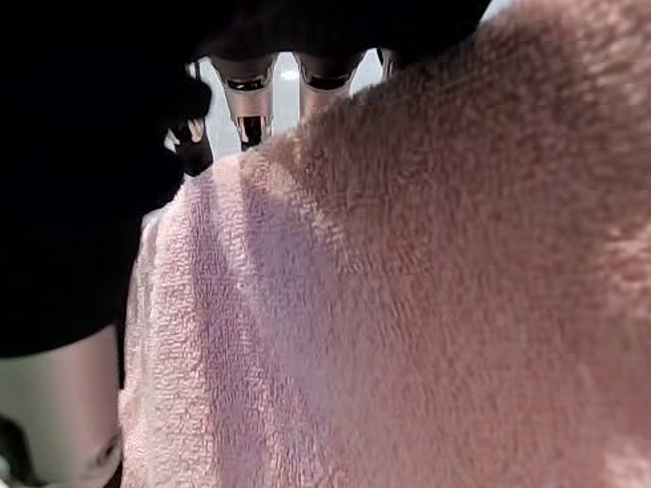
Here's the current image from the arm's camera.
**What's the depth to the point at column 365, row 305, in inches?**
Approximately 4.3 inches.

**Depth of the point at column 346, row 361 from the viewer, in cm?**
Approximately 11.0 centimetres.

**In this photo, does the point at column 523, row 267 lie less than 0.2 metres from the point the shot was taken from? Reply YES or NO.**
YES.

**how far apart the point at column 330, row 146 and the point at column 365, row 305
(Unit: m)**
Approximately 0.042 metres.

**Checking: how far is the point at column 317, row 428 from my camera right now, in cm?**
Approximately 11.3 centimetres.

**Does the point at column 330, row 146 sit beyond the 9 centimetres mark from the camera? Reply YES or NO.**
YES.

